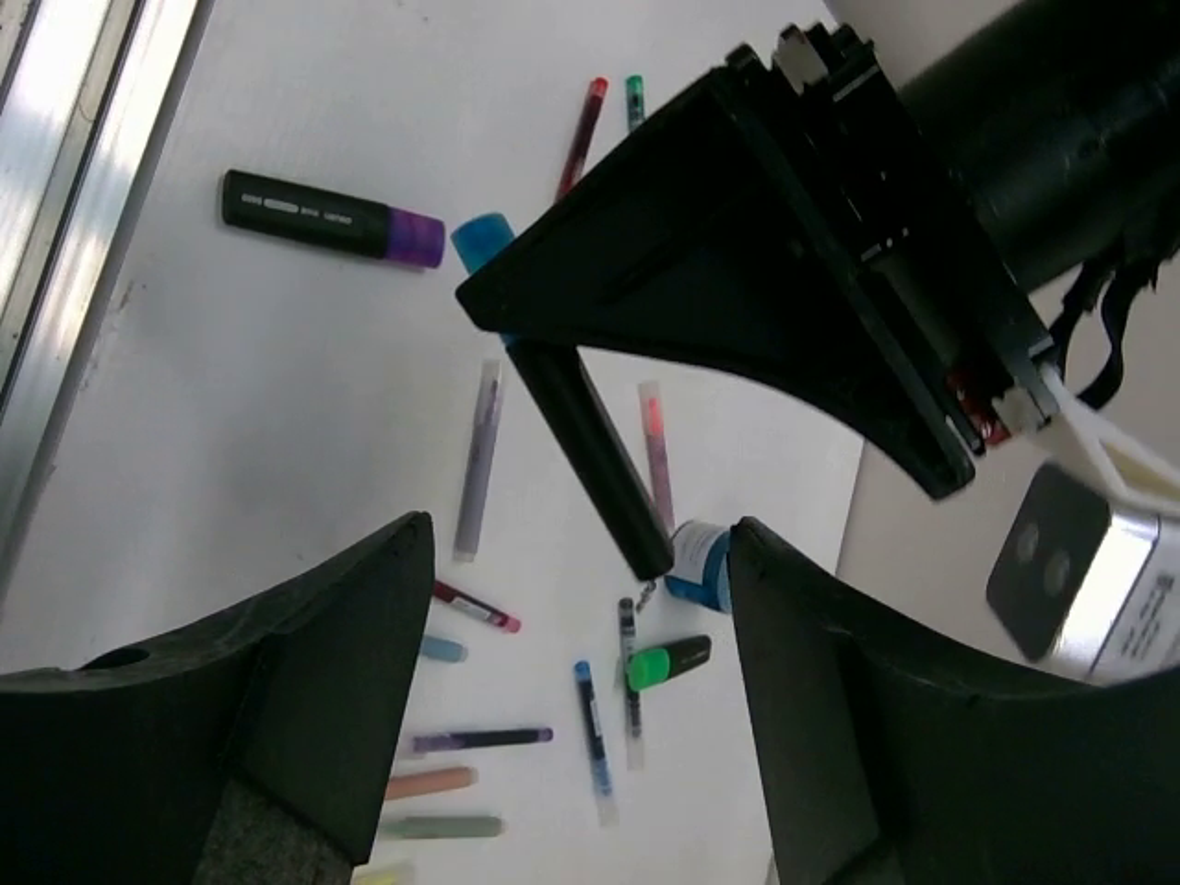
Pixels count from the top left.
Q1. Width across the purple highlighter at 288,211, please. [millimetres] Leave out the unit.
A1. 25

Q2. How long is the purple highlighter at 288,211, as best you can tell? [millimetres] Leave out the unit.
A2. 105

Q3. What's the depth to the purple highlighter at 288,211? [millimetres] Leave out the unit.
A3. 320

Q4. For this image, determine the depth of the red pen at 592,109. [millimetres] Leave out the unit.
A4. 454

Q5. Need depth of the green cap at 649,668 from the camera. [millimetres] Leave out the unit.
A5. 527

